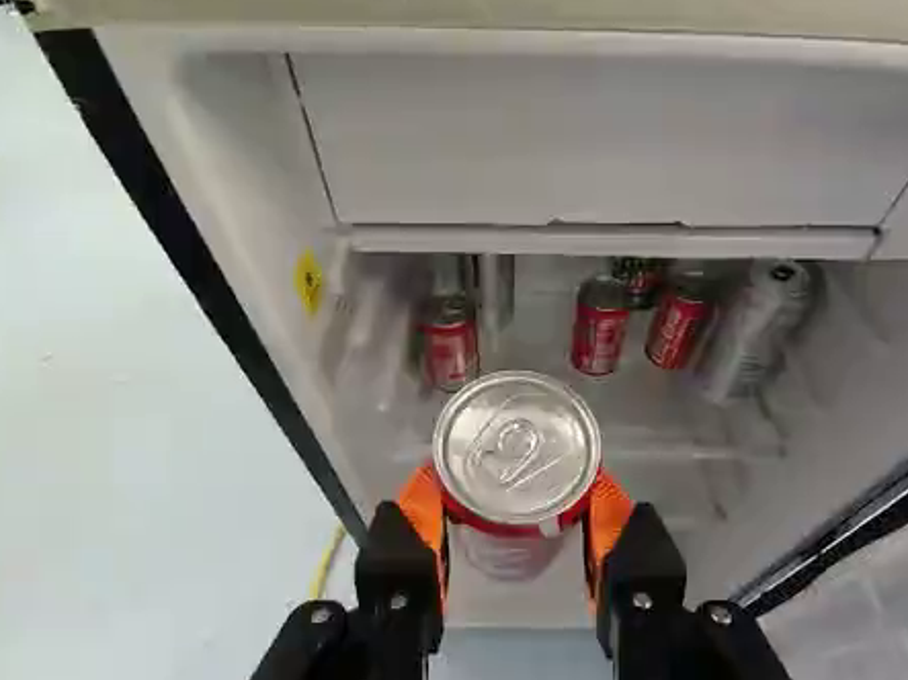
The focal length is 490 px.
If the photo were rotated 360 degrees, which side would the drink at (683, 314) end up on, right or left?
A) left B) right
B
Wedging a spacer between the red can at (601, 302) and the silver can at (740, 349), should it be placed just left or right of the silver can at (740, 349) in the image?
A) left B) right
A
